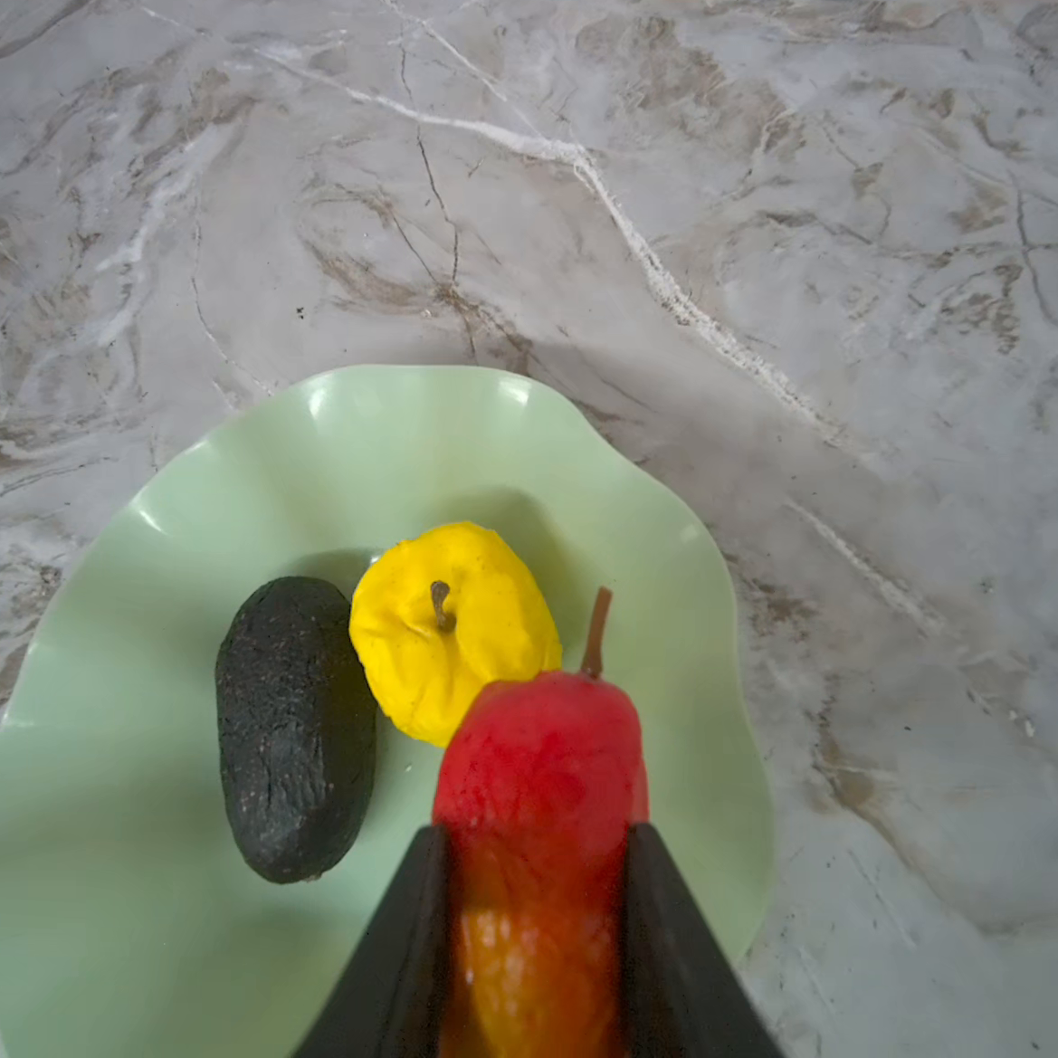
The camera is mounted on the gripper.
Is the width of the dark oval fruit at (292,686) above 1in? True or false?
true

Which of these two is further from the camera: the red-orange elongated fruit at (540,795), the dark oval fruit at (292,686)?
the dark oval fruit

